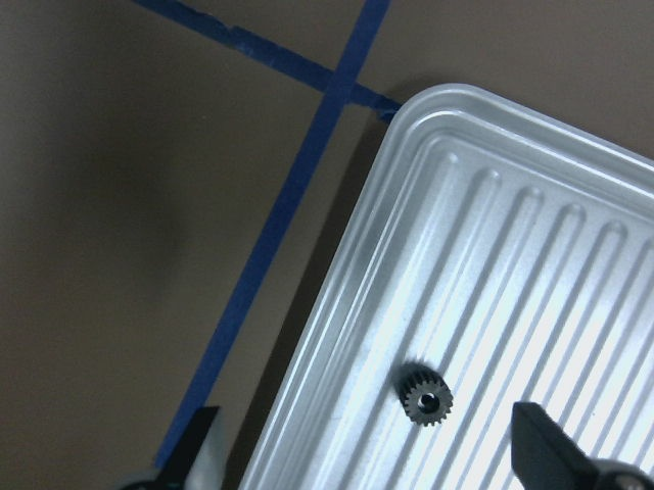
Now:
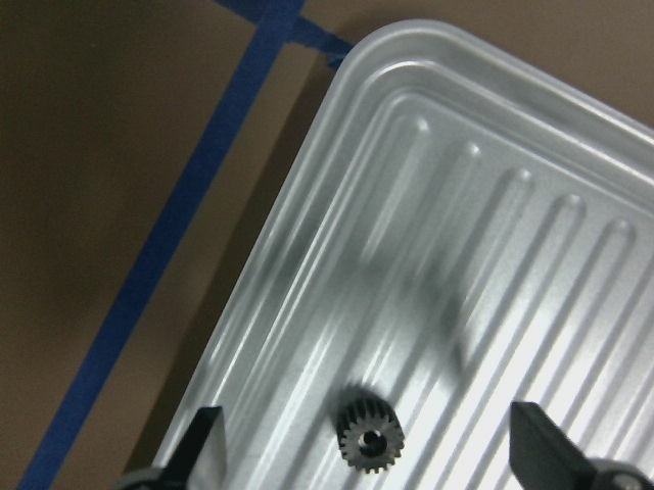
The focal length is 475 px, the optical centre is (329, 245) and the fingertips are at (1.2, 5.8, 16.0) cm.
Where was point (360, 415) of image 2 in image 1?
[418, 382]
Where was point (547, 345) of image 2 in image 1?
[561, 322]
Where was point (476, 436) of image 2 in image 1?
[508, 397]
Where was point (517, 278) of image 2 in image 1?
[534, 271]
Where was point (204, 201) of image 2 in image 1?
[291, 227]
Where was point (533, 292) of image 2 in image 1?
[548, 282]
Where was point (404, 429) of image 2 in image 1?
[452, 391]
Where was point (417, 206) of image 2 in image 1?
[453, 221]
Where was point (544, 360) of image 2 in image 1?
[559, 334]
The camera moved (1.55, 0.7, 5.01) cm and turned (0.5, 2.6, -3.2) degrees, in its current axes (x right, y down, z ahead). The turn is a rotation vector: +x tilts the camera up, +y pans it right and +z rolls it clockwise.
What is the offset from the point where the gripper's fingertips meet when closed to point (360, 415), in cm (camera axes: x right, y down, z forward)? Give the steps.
Match in image 1: (418, 382)
Lens distortion: small
Corrected for the turn = (418, 382) rotated by (-0.5, -2.6, 3.2) degrees = (388, 390)
Parallax in x = 388 - 360 = 28 px
Pixels from centre = 388 - 329 = 59 px
Depth = (focal length * move right - pixels from centre * move ahead) / parallax = (475 * 1.55 - 59 * 5.01) / 28 = (736.25 - 295.59) / 28 = 440.66 / 28 = 15.7 cm
Right of the camera = (x - centre x) * depth / focal length = (360 - 329) * 15.7 / 475 = 1.0 cm
Down from the camera = (y - centre y) * depth / focal length = (415 - 245) * 15.7 / 475 = 5.6 cm
From the fingertips = (right, down, depth) - fingertips = (1.0, 5.6, 15.7) - (1.2, 5.8, 16.0) = (-0.2, -0.2, -0.3) cm
Would closing now pinch that exact spot? yes
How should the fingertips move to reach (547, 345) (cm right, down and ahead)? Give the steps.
Match in image 1: (561, 322)
Lens distortion: small
Corrected for the turn = (561, 322) rotated by (-0.5, -2.6, 3.2) degrees = (531, 337)
Parallax in x = 531 - 547 = -16 px
Pixels from centre = 531 - 329 = 202 px
Depth = (focal length * move right - pixels from centre * move ahead) / parallax = (475 * 1.55 - 202 * 5.01) / (-16) = (736.25 - 1012.02) / (-16) = -275.77 / (-16) = 17.2 cm
Right of the camera = (x - centre x) * depth / focal length = (547 - 329) * 17.2 / 475 = 7.9 cm
Down from the camera = (y - centre y) * depth / focal length = (345 - 245) * 17.2 / 475 = 3.6 cm
From the fingertips = (right, down, depth) - fingertips = (7.9, 3.6, 17.2) - (1.2, 5.8, 16.0) = (6.7, -2.2, 1.2) cm
Would closing now pinch that exact spot? no
